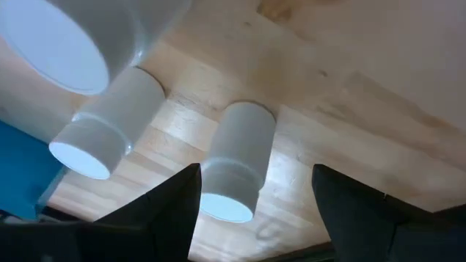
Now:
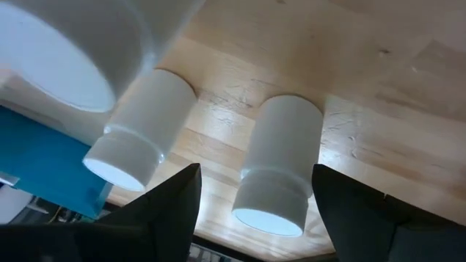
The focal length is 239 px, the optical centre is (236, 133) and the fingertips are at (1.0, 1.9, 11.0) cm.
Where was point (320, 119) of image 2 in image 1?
[273, 125]
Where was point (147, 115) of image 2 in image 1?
[119, 108]
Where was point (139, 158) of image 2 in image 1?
[109, 147]
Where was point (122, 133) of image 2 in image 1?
[94, 122]
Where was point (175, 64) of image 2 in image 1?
[150, 66]
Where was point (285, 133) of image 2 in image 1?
[244, 133]
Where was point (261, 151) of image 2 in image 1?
[226, 147]
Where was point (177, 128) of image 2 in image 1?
[146, 123]
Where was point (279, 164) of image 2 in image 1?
[240, 159]
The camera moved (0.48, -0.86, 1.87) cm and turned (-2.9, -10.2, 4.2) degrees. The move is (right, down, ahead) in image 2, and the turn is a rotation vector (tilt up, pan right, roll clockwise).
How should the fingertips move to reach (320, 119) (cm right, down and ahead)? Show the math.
In image 1: (273, 125)
Lens distortion: small
With the camera's turn undone = (273, 125) rotated by (2.9, 10.2, -4.2) degrees = (317, 108)
Disparity in y = 108 - 119 = -11 px
Pixels from centre = 108 - 133 = -25 px
Depth = (focal length × move down - pixels from centre × move ahead) / disparity = (239 × (-0.86) - (-25) × 1.87) / (-11) = (-205.54 - (-46.75)) / (-11) = -158.79 / (-11) = 14.4 cm
Right of the camera = (x - centre x) × depth / focal length = (320 - 236) × 14.4 / 239 = 5.1 cm
Down from the camera = (y - centre y) × depth / focal length = (119 - 133) × 14.4 / 239 = -0.8 cm
Offset = (right, down, depth) - fingertips = (5.1, -0.8, 14.4) - (1.0, 1.9, 11.0) = (4.1, -2.7, 3.4) cm
Between the fingers? no
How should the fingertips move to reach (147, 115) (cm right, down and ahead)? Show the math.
In image 1: (119, 108)
Lens distortion: small
With the camera's turn undone = (119, 108) rotated by (2.9, 10.2, -4.2) degrees = (166, 104)
Disparity in x = 166 - 147 = 19 px
Pixels from centre = 166 - 236 = -70 px
Depth = (focal length × move right - pixels from centre × move ahead) / disparity = (239 × 0.48 - (-70) × 1.87) / 19 = (114.72 - (-130.9)) / 19 = 245.62 / 19 = 12.9 cm
Right of the camera = (x - centre x) × depth / focal length = (147 - 236) × 12.9 / 239 = -4.8 cm
Down from the camera = (y - centre y) × depth / focal length = (115 - 133) × 12.9 / 239 = -1.0 cm
Offset = (right, down, depth) - fingertips = (-4.8, -1.0, 12.9) - (1.0, 1.9, 11.0) = (-5.8, -2.9, 1.9) cm
Between the fingers? no
